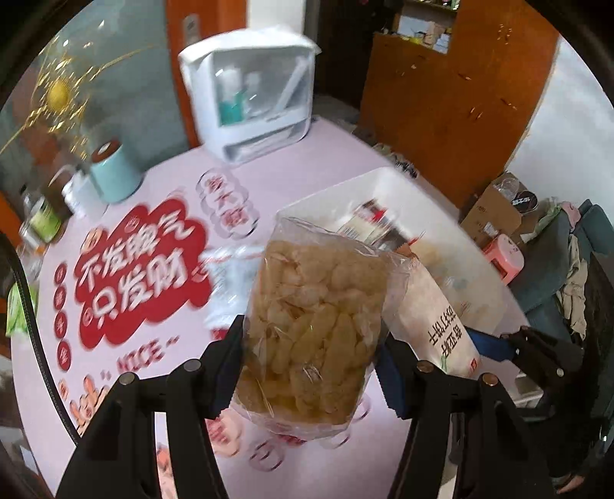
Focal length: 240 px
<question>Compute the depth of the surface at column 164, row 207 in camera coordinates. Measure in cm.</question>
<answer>42.7</answer>
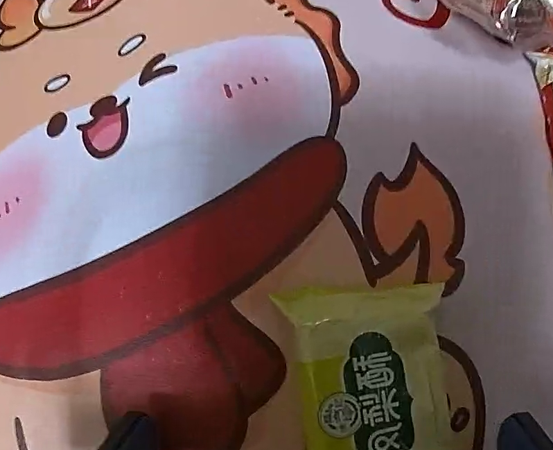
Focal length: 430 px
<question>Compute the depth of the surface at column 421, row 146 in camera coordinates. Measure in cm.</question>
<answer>13.6</answer>
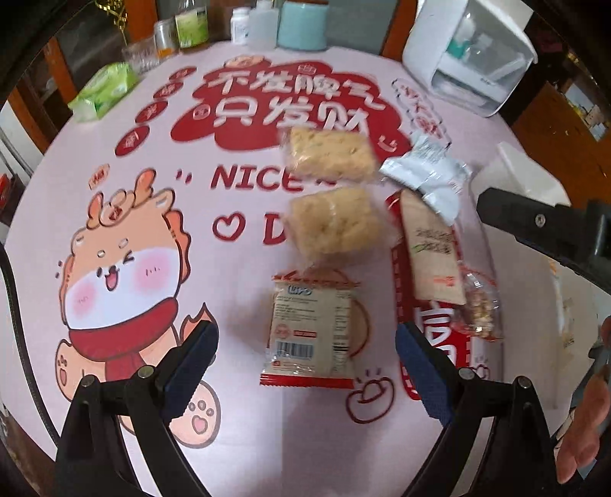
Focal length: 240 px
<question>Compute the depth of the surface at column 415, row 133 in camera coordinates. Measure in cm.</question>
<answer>24.0</answer>
